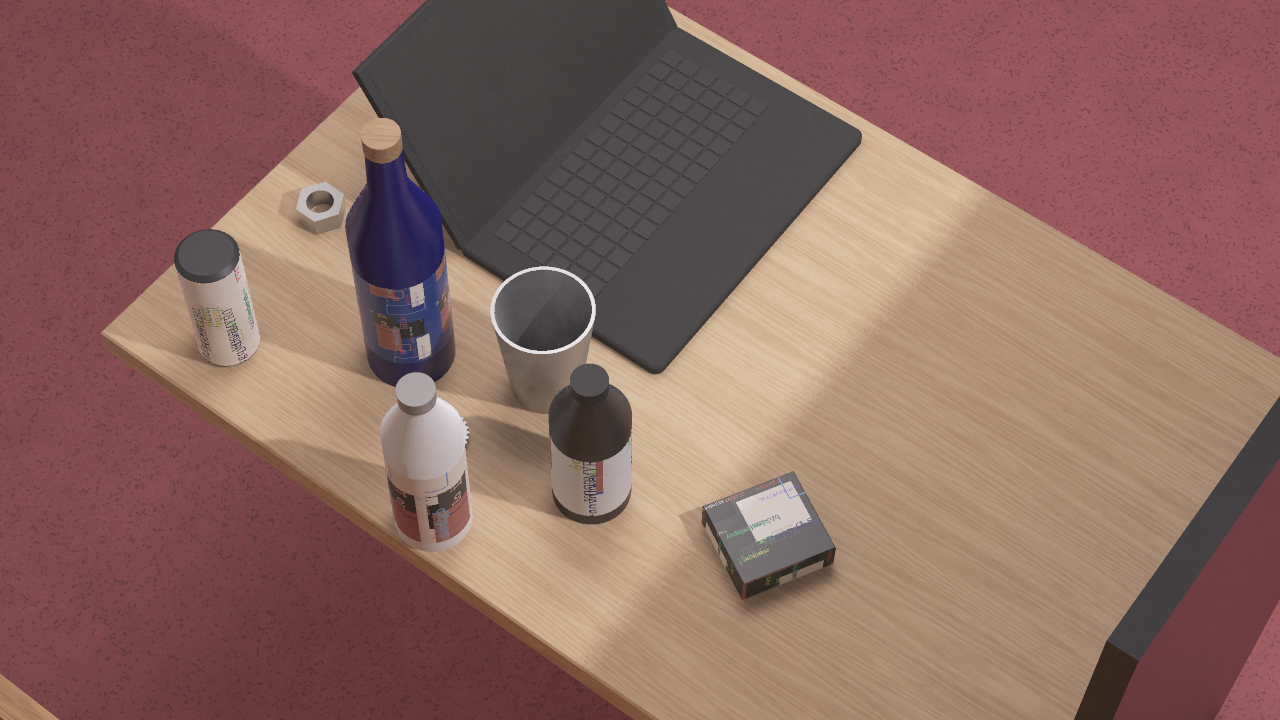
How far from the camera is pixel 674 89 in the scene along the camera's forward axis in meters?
2.12

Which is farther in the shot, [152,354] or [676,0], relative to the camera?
[676,0]

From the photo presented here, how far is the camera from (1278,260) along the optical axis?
2.81 m

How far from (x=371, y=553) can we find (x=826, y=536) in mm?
864

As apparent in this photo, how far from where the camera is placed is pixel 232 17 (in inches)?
118.22

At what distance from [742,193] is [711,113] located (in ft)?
0.31

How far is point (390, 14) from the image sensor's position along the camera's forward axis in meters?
3.01

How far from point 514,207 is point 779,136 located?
25.1 centimetres

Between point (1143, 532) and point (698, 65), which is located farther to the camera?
point (698, 65)

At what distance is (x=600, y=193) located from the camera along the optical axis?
2051 millimetres

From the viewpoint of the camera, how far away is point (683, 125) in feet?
6.87

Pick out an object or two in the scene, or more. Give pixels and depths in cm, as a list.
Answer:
- cup (542, 325): 193.9 cm
- laptop (602, 153): 207.5 cm

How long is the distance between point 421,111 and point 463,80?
52mm

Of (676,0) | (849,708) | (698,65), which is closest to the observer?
(849,708)

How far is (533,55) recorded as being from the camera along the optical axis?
2039 mm

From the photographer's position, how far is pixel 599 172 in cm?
206.3

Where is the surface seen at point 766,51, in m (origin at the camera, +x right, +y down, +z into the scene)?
(0.163, -0.398, 2.979)

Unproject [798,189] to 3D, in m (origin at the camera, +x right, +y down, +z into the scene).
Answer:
(0.141, -0.152, 2.056)
